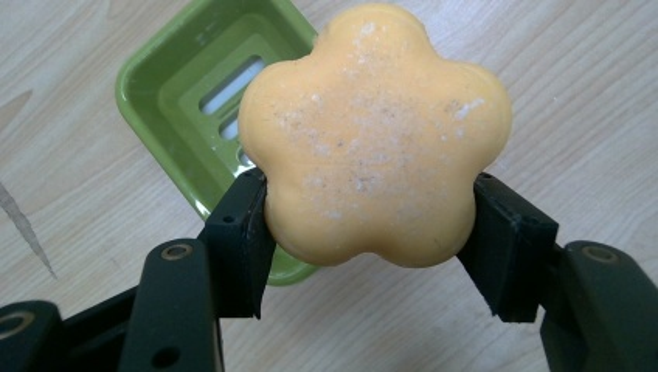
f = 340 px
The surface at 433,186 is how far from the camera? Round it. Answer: About 7 cm.
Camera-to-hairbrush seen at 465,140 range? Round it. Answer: Not in view.
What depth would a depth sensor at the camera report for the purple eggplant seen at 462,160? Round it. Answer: No purple eggplant in view.
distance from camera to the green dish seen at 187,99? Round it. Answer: About 18 cm.
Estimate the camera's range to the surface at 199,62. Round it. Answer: About 17 cm.
